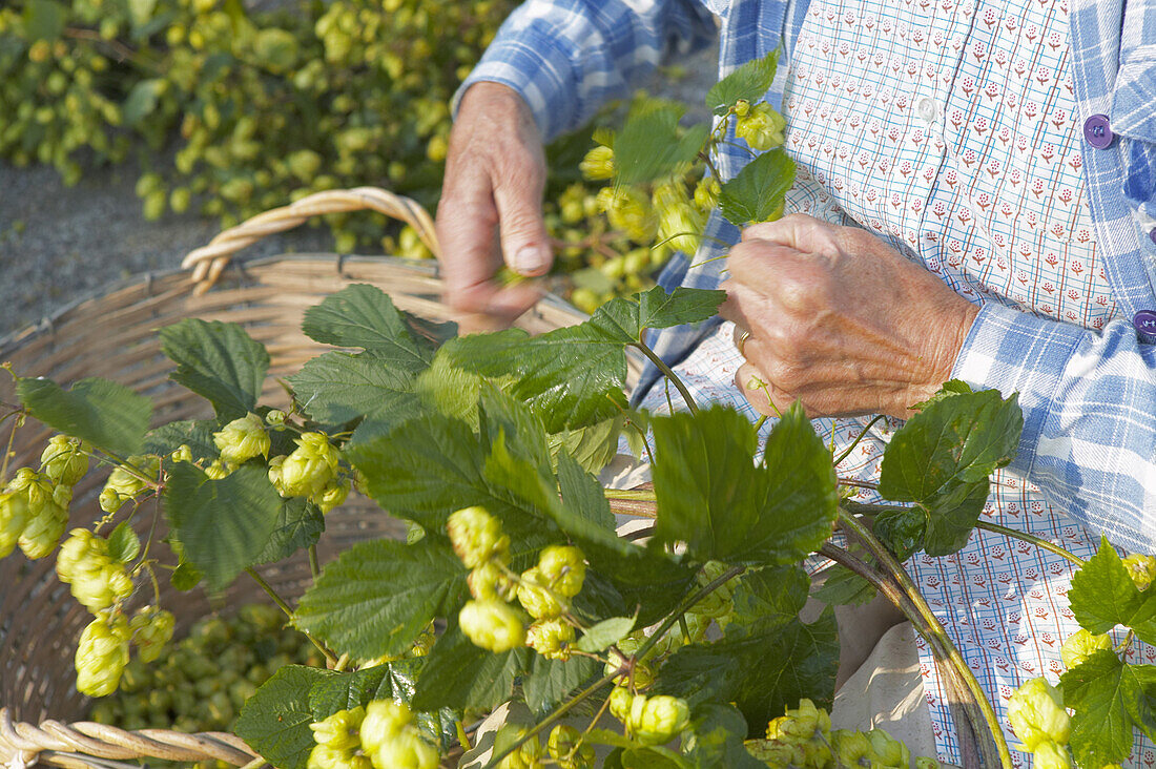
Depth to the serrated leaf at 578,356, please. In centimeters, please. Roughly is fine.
It's 46 cm away.
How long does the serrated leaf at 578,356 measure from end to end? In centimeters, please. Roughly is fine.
It's about 11 cm long.
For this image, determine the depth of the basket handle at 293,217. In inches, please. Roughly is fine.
30 in from the camera.
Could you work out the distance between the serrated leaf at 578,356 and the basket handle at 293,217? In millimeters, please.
approx 360 mm
